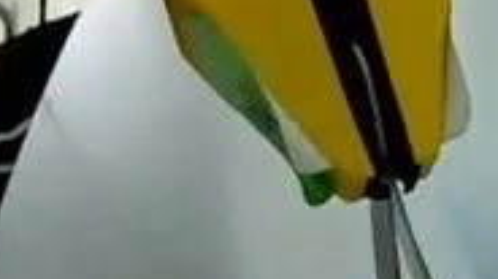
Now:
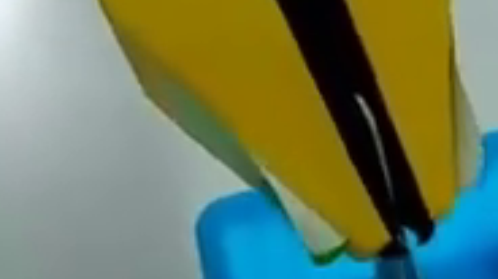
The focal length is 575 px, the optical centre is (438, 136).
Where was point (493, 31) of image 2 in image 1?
out of view
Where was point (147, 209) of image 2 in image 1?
hidden
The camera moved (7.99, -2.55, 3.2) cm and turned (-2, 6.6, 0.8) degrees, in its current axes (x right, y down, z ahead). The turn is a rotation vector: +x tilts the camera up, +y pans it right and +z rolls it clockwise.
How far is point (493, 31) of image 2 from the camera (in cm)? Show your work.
In image 1: out of view, so can't triangulate
Depth: about 35.2 cm
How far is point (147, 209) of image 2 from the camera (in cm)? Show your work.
In image 1: hidden, so can't triangulate
Depth: about 21.9 cm
